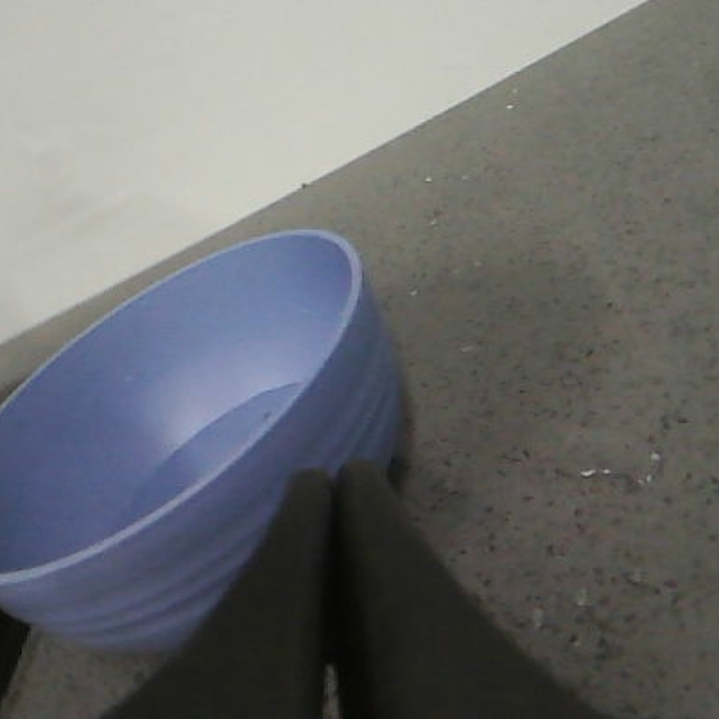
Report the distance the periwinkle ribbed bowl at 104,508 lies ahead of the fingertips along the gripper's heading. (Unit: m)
Along the tool axis, the periwinkle ribbed bowl at 104,508 sits beyond the tool tip by 0.179 m.

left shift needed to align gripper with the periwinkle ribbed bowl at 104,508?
Yes

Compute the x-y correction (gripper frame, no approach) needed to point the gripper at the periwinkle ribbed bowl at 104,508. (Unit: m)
To line the gripper up with the periwinkle ribbed bowl at 104,508 in its own frame, it should move 0.085 m left and 0.118 m down.

